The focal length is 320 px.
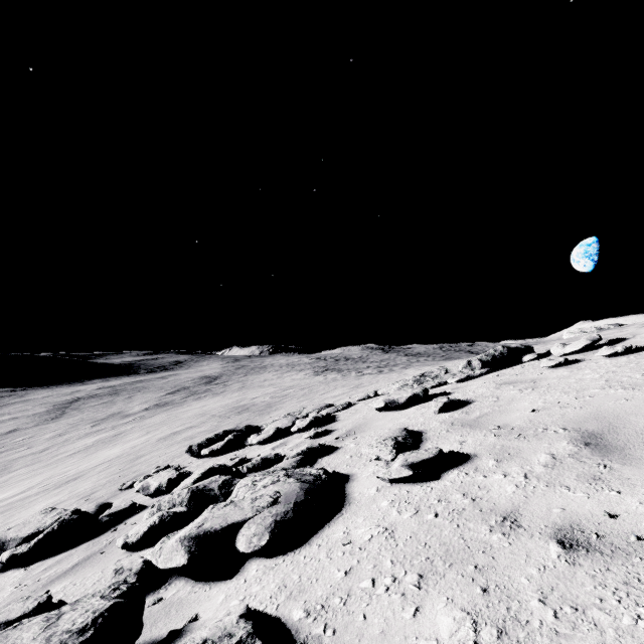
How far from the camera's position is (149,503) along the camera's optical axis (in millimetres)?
6027

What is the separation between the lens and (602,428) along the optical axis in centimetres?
298

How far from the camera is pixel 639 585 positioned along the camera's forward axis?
4.63ft

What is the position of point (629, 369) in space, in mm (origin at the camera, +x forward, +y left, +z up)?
(4371, -4173, -649)

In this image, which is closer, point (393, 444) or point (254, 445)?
point (393, 444)

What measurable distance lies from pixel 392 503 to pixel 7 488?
64.6ft

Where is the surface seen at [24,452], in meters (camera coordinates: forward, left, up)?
(22.80, 21.05, -9.23)

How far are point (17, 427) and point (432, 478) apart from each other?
44.3 meters

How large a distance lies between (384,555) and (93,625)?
1.80 meters

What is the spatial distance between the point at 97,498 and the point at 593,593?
33.4 feet

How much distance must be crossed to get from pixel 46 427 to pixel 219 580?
38830 millimetres

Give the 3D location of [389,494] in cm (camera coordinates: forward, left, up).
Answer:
(310, -65, -166)

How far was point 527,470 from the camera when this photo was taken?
8.81 feet

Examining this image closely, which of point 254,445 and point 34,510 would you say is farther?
point 34,510

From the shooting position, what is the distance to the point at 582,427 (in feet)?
10.3

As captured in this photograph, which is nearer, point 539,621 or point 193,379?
point 539,621

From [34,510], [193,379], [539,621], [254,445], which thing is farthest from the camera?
[193,379]

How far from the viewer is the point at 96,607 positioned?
199 cm

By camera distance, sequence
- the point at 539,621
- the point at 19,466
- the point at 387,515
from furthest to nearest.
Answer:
the point at 19,466, the point at 387,515, the point at 539,621

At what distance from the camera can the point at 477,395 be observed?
231 inches

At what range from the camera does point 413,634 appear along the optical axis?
1.54 meters

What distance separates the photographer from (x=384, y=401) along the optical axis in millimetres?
6988

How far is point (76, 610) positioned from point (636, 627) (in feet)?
9.62
